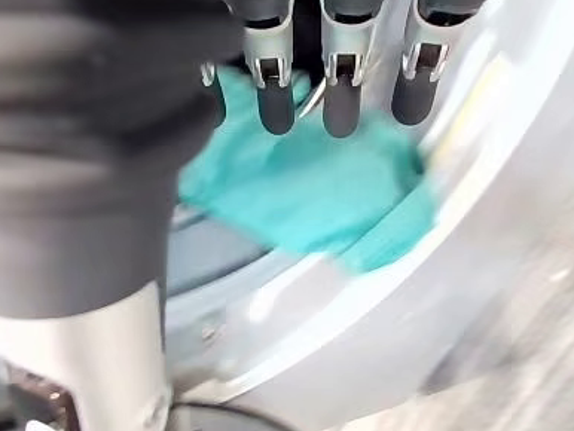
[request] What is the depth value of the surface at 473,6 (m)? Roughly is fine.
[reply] It's 0.11 m away.
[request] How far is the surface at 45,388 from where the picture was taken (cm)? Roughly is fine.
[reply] About 6 cm from the camera.
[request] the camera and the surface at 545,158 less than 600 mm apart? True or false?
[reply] True.
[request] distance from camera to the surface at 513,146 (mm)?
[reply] Somewhere near 231 mm.
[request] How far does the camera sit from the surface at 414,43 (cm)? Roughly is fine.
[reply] It's roughly 14 cm from the lens.
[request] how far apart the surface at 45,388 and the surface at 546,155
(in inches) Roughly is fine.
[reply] That's roughly 10 in.
